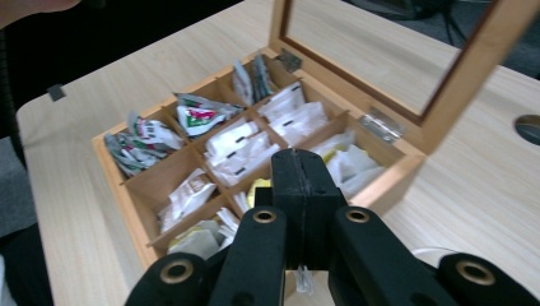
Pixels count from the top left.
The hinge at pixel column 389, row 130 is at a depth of 0.248 m.
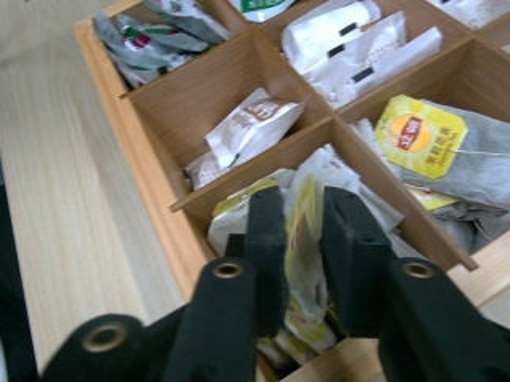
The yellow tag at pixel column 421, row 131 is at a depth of 0.138 m.
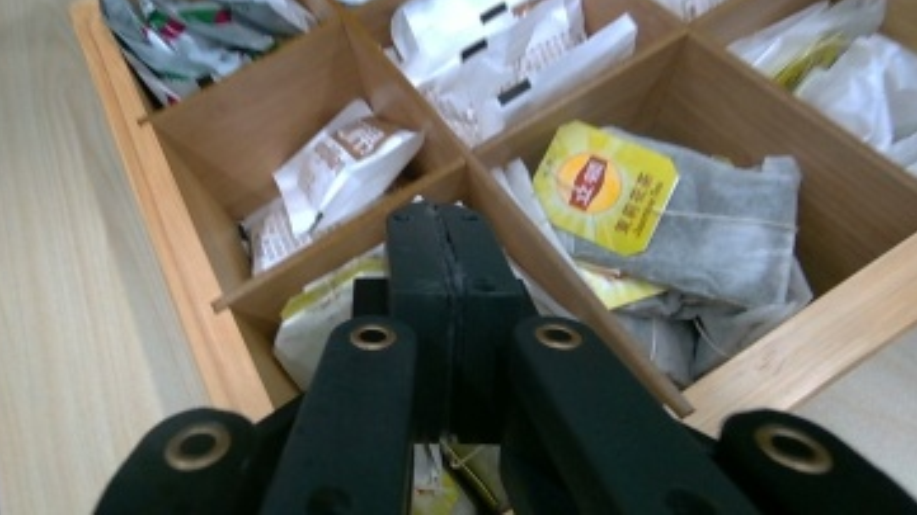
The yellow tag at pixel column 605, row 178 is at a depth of 0.140 m.
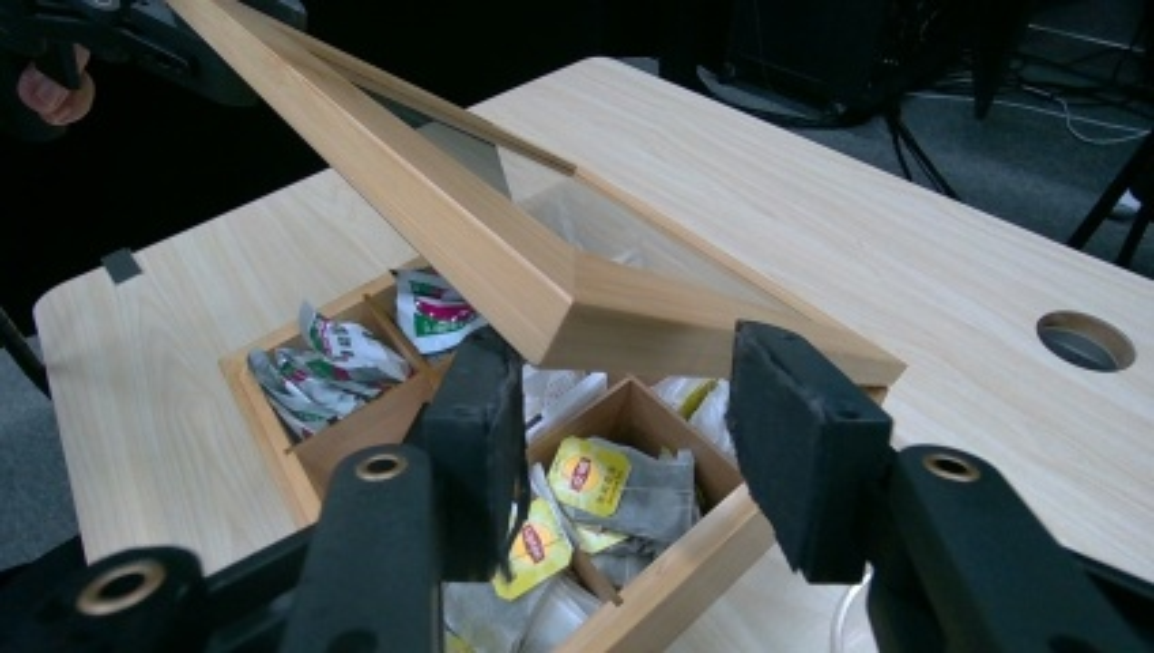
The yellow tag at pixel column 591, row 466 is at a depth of 0.253 m.
